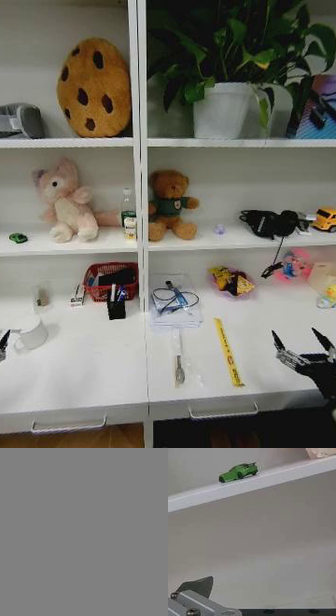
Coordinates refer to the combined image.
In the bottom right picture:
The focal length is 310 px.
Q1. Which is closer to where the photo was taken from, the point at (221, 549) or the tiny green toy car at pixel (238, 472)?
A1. the tiny green toy car at pixel (238, 472)

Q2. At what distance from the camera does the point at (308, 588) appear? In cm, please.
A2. around 75.7 centimeters

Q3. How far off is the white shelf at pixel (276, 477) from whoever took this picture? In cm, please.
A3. around 46.2 centimeters

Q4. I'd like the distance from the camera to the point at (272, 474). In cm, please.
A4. around 46.2 centimeters

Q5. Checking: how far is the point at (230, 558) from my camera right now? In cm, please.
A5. around 75.9 centimeters

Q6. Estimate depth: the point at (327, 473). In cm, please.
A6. around 67.8 centimeters

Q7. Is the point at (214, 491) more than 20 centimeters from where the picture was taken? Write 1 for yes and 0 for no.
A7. 1

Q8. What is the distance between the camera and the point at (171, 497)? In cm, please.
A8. around 53.9 centimeters

